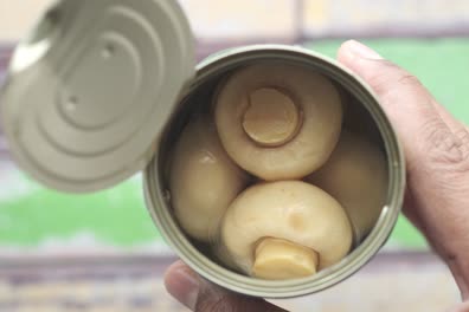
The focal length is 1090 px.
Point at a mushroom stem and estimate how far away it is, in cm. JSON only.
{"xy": [283, 260], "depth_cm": 31.5}
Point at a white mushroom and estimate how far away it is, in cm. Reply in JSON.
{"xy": [286, 231], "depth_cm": 32.2}
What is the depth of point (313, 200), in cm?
32.6
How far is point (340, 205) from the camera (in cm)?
33.9
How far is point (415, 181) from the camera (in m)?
0.346
